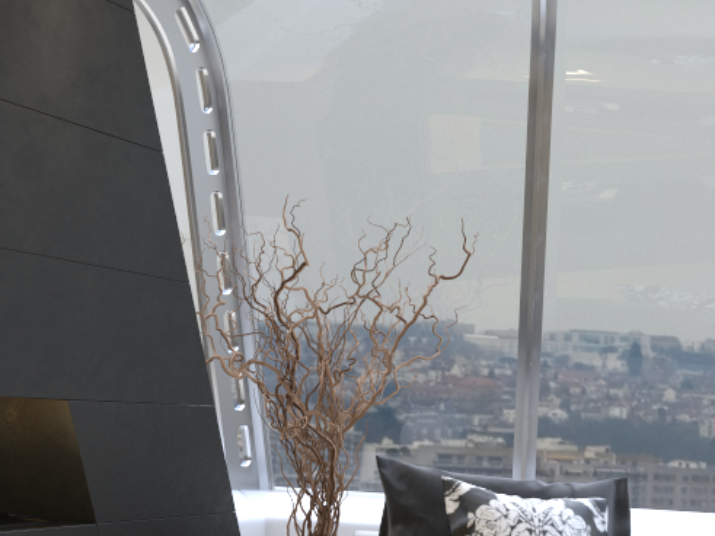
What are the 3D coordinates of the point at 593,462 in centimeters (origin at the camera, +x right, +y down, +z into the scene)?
(119, 98, 644)

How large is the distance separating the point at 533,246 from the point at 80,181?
2.47m

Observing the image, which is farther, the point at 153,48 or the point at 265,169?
the point at 265,169

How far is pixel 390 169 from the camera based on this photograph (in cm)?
635

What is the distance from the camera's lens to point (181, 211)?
6221 millimetres

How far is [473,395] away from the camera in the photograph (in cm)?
648

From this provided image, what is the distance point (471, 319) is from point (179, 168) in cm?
159

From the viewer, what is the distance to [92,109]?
4274 millimetres

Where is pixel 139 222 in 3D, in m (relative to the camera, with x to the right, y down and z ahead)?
(-0.74, -0.15, 4.48)

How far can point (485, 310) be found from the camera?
6399 mm

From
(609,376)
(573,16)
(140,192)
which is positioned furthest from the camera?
(609,376)

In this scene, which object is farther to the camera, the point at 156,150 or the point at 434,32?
the point at 434,32

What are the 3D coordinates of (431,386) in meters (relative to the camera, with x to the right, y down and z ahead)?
(0.38, 0.60, 6.52)

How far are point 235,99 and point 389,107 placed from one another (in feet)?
2.51

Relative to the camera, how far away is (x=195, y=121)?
627 cm

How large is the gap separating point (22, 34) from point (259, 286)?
2.75 metres

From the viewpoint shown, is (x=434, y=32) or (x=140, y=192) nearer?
(x=140, y=192)

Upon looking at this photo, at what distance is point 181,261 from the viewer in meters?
4.68

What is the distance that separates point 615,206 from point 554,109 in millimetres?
551

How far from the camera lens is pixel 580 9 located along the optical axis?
5.90 metres

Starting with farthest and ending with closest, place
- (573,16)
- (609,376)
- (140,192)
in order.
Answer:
(609,376) > (573,16) > (140,192)

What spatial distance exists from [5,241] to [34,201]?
0.56 feet

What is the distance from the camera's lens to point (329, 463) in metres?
5.56
